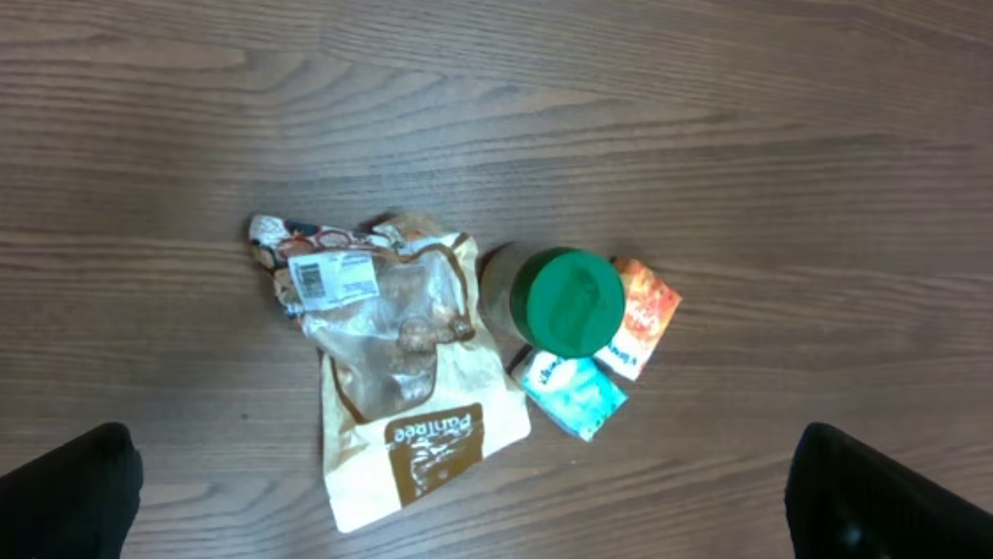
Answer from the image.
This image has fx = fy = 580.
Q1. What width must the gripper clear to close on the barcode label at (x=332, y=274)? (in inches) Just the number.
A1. 1.9

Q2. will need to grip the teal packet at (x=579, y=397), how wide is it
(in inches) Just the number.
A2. 1.9

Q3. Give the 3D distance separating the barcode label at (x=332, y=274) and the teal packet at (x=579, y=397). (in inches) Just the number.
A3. 7.8

